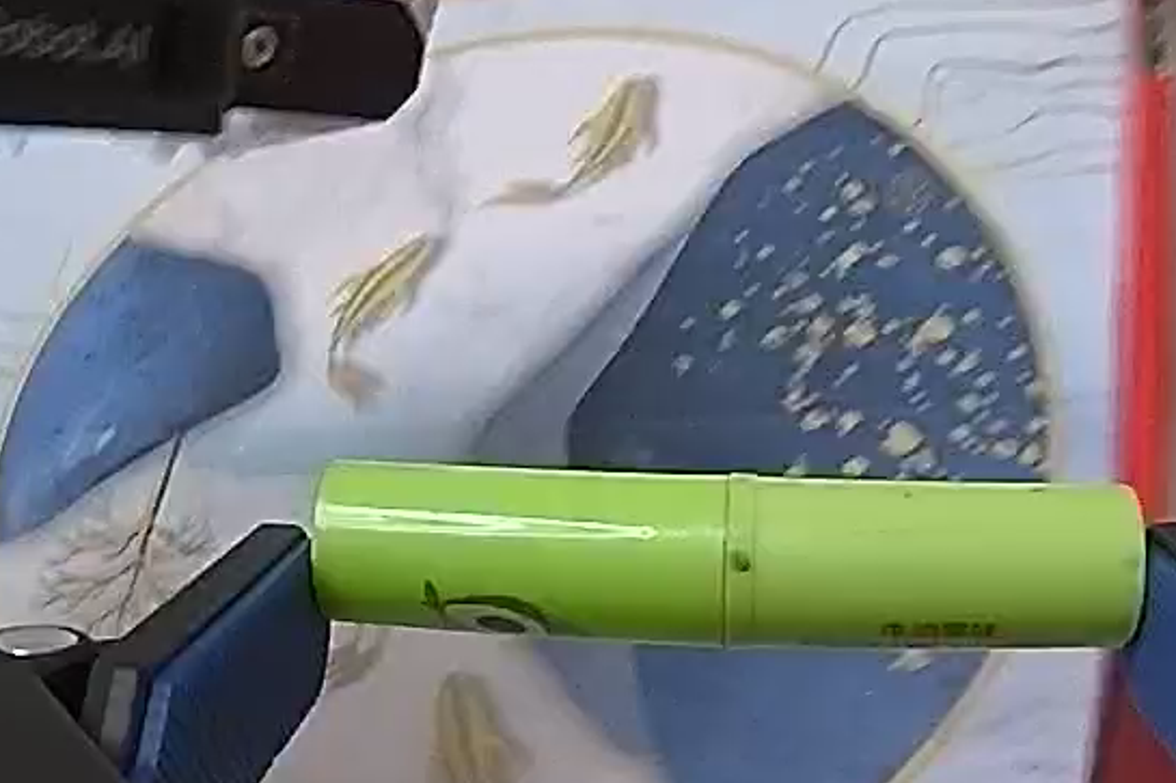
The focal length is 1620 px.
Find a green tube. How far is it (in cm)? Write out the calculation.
Location: (411, 544)
Opposite edges: (313, 546), (1143, 572)
Size in pixels = √((1143 - 313)² + (572 - 546)²) = 830 px
Actual size ≈ 7.1 cm
Distance from the camera = focal length × actual size / size in pixels = 1620 × 7.1 / 830 = 13.9 cm
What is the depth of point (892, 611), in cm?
13.2
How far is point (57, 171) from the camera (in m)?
0.429
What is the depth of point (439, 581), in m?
0.133
